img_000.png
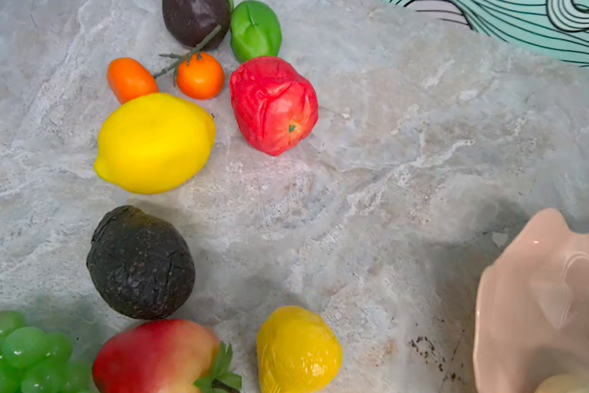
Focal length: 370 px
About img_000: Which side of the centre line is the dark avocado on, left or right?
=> left
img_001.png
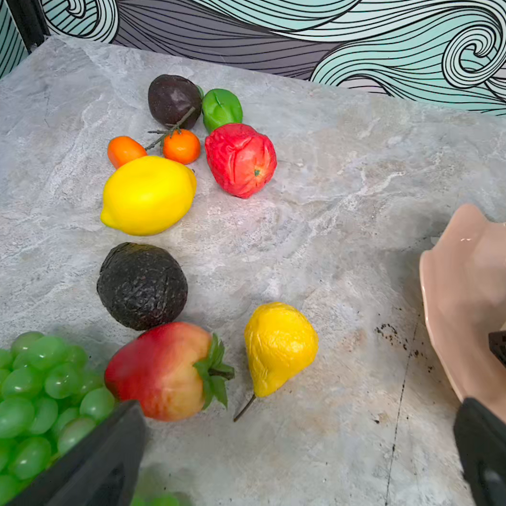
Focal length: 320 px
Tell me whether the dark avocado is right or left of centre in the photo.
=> left
